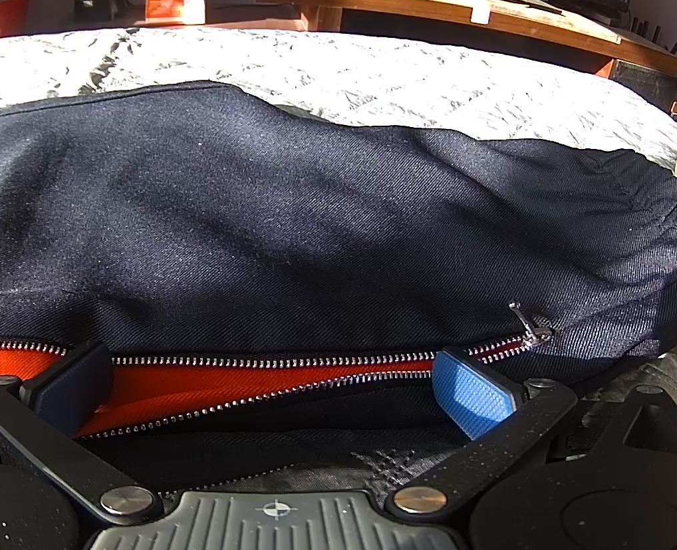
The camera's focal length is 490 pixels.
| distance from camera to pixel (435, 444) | 14 cm |
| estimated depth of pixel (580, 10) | 111 cm |
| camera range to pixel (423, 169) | 24 cm |
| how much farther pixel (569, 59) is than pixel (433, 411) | 88 cm |
